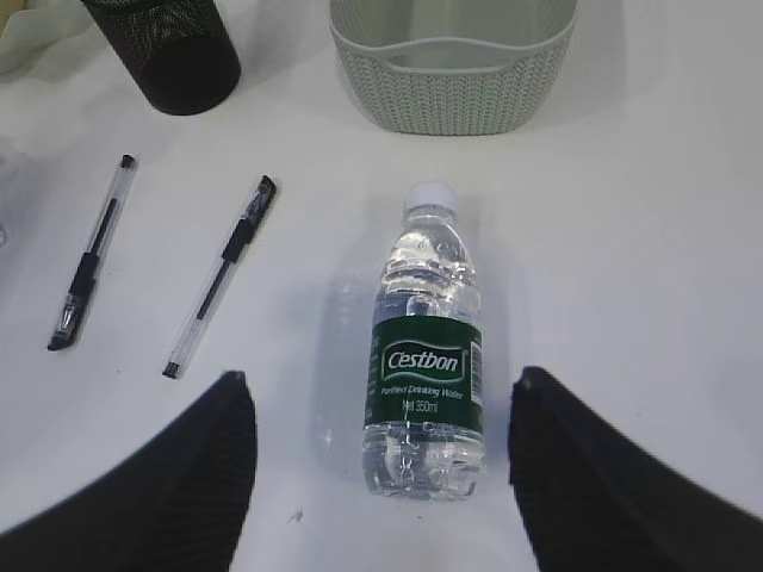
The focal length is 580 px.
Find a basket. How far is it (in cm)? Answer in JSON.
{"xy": [453, 72], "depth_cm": 34.3}
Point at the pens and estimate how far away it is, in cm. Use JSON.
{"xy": [90, 255], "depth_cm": 39.8}
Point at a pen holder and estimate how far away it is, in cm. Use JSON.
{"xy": [168, 49], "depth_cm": 40.6}
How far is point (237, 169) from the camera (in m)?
0.43
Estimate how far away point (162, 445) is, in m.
0.09
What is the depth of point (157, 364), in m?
0.36
